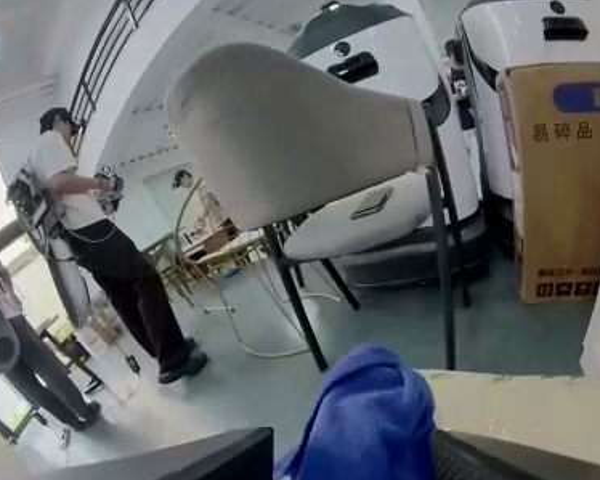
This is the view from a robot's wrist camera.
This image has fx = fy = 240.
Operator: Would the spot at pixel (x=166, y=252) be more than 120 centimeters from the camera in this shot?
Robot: yes
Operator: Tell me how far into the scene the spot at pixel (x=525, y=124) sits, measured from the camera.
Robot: 42.3 centimeters
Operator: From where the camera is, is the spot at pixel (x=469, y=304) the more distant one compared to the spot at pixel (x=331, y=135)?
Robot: yes
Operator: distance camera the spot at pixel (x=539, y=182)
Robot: 44.4 centimeters
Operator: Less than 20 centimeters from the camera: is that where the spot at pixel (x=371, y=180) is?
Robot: no
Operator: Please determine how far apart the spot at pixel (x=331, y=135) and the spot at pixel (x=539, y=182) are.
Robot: 54.4 centimeters
